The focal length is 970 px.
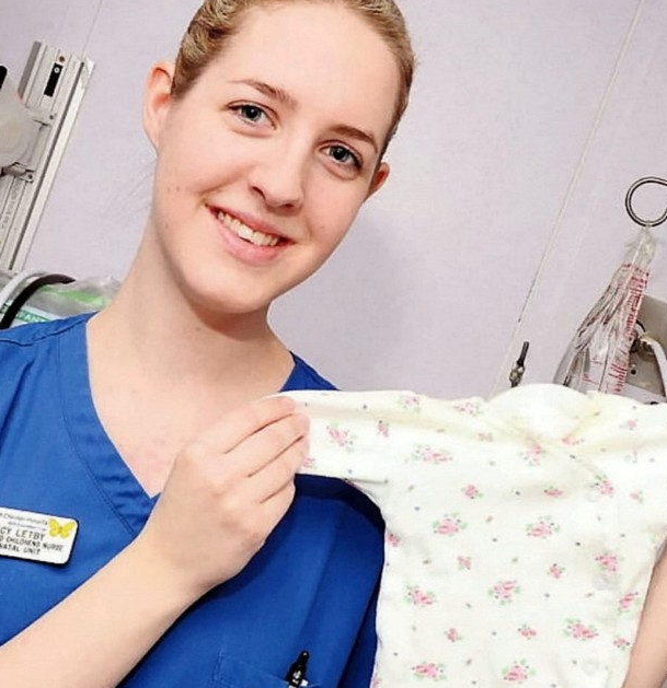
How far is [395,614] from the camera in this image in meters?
0.96

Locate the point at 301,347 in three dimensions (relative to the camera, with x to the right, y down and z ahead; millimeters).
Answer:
(-60, 6, 1813)

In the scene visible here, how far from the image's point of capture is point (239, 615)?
901mm

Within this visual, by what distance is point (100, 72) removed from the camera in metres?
1.75

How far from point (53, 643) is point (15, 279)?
2.75 ft

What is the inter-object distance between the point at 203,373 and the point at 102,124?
3.04 feet

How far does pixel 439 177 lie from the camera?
69.5 inches

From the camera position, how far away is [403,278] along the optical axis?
70.3 inches

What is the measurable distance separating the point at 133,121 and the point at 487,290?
0.72 metres

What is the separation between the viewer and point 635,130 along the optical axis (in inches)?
69.8

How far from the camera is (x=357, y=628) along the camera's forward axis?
98cm

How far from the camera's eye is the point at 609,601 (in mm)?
946

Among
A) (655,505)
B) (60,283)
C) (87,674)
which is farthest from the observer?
(60,283)

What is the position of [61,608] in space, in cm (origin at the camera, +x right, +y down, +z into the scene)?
(-22, 22, 78)

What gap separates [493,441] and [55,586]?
1.46 ft

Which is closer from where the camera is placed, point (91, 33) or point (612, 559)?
point (612, 559)

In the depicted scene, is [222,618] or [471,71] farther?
[471,71]

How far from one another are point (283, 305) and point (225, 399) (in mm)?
802

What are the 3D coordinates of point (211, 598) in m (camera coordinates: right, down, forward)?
(-0.11, 0.24, 0.89)

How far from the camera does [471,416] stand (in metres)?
0.98

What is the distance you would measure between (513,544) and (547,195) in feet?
3.14

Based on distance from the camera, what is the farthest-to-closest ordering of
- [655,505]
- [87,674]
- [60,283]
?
[60,283] → [655,505] → [87,674]
